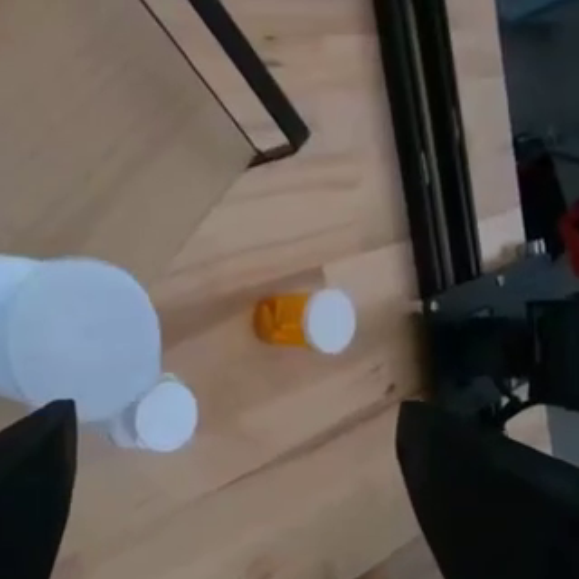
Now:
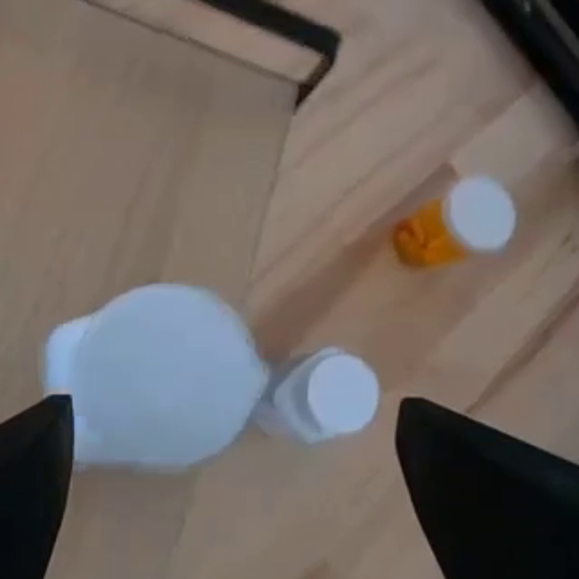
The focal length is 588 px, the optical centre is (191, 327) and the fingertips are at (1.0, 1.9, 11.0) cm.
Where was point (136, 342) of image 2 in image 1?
[75, 307]
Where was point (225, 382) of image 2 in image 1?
[130, 371]
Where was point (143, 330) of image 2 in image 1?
[85, 300]
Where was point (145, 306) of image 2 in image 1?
[94, 279]
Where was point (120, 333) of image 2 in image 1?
[65, 294]
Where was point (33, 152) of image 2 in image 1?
[17, 84]
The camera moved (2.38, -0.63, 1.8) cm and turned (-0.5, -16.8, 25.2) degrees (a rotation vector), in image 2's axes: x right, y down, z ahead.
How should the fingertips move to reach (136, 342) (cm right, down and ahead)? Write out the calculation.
Same point in image 1: (75, 307)
Lens distortion: small
Without the rotation = (75, 307) rotated by (0.5, 16.8, -25.2) degrees = (245, 316)
Disparity in x = 245 - 136 = 109 px
Pixels from centre = 245 - 191 = 54 px
Depth = (focal length · move right - pixels from centre · move ahead) / disparity = (588 · 2.38 - 54 · 1.8) / 109 = (1399.44 - 97.2) / 109 = 1302.24 / 109 = 11.9 cm
Right of the camera = (x - centre x) · depth / focal length = (136 - 191) · 11.9 / 588 = -1.1 cm
Down from the camera = (y - centre y) · depth / focal length = (342 - 327) · 11.9 / 588 = 0.3 cm
Offset = (right, down, depth) - fingertips = (-1.1, 0.3, 11.9) - (1.0, 1.9, 11.0) = (-2.1, -1.6, 0.9) cm
Would the fingertips close on that exact spot? maybe
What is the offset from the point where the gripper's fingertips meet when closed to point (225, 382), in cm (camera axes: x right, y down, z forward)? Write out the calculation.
Same point in image 1: (130, 371)
Lens distortion: small
Without the rotation = (130, 371) rotated by (0.5, 16.8, -25.2) degrees = (322, 351)
Disparity in x = 322 - 225 = 97 px
Pixels from centre = 322 - 191 = 131 px
Depth = (focal length · move right - pixels from centre · move ahead) / disparity = (588 · 2.38 - 131 · 1.8) / 97 = (1399.44 - 235.8) / 97 = 1163.64 / 97 = 12.0 cm
Right of the camera = (x - centre x) · depth / focal length = (225 - 191) · 12.0 / 588 = 0.7 cm
Down from the camera = (y - centre y) · depth / focal length = (382 - 327) · 12.0 / 588 = 1.1 cm
Offset = (right, down, depth) - fingertips = (0.7, 1.1, 12.0) - (1.0, 1.9, 11.0) = (-0.3, -0.8, 1.0) cm
Would the fingertips close on that exact spot? maybe
